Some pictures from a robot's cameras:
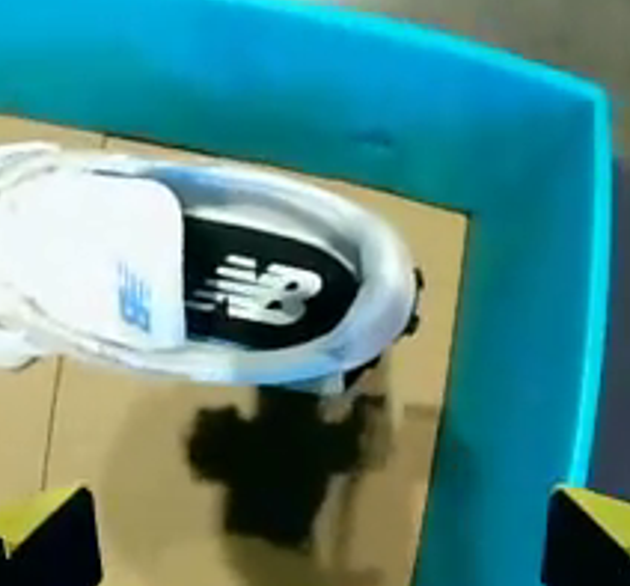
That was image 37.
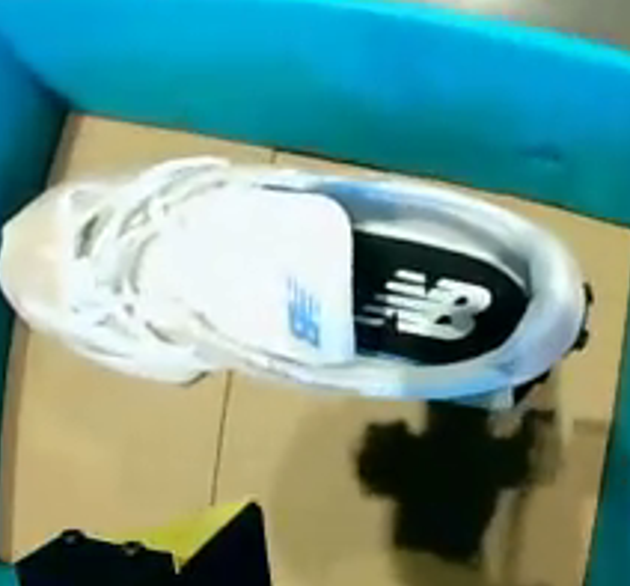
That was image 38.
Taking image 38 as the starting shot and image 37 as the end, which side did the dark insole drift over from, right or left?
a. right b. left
a.
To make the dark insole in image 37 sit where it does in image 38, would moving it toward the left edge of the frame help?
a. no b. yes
a.
